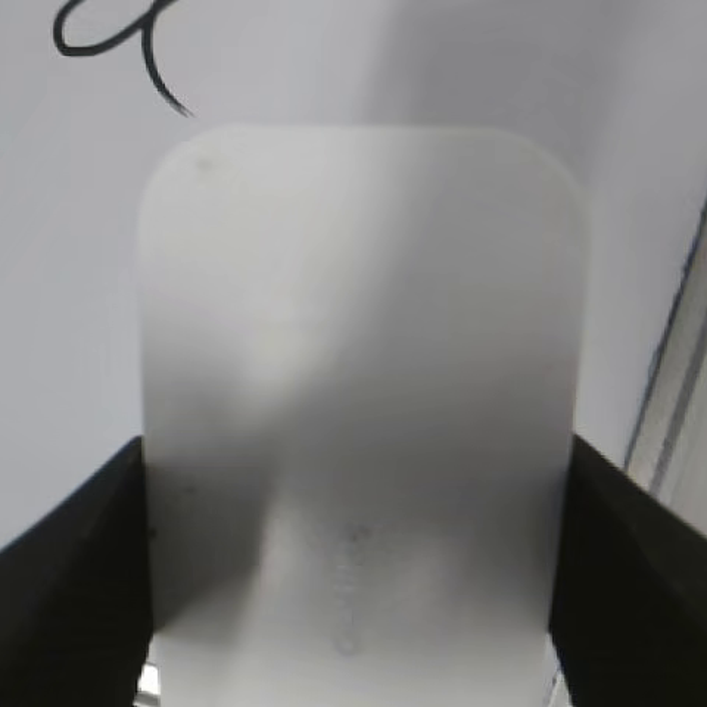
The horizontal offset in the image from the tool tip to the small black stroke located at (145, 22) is 7.1 cm to the left.
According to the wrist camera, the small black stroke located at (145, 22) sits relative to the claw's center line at 6.4 cm up.
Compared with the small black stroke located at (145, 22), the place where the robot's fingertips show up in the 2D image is lower.
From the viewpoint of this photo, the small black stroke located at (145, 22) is 26.6 cm away.
